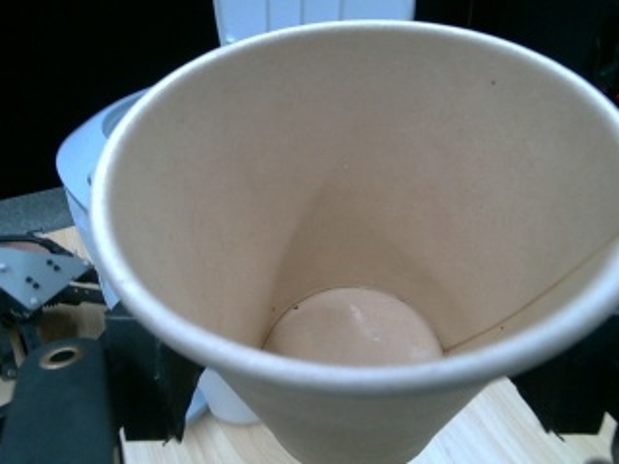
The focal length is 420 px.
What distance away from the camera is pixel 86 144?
0.263m

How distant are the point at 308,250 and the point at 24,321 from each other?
35.7 centimetres

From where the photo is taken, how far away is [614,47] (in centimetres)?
155.7

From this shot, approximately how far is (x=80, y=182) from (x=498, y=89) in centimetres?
22.9

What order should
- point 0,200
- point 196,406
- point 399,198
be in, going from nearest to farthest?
point 399,198, point 196,406, point 0,200

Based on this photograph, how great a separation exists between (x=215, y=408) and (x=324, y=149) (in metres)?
0.316

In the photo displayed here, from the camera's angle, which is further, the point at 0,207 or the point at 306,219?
the point at 0,207

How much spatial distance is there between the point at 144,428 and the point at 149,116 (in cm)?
5.5

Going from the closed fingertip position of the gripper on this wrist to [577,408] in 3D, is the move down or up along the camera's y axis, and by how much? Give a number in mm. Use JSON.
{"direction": "down", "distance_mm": 22}

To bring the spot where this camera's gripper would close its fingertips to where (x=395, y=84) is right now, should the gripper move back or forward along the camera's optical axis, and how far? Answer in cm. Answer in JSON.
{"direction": "back", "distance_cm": 2.1}

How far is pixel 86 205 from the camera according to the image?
223mm

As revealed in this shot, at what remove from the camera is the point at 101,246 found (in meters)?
0.055

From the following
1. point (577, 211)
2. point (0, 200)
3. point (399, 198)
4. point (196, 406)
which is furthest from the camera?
point (0, 200)

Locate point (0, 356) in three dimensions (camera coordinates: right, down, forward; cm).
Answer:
(-27.2, 11.0, 36.7)

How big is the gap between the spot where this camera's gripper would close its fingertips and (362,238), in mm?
24

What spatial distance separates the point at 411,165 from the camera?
10.3 cm

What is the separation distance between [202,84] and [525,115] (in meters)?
0.061

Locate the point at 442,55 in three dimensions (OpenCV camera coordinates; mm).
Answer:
(26, -35, 83)

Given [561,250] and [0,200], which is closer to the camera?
[561,250]

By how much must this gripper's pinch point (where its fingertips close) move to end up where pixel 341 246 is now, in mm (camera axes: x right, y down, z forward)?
(1, -4, 25)

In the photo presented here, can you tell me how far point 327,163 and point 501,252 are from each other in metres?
0.047

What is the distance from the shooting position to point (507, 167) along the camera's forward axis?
8.4 centimetres

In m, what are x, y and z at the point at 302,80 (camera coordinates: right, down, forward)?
(-0.001, -0.033, 0.091)

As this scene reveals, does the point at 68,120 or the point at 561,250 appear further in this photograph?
the point at 68,120

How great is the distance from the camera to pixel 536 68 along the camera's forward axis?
73mm

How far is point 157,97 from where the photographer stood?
0.239 feet

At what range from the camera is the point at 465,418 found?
1.279 feet
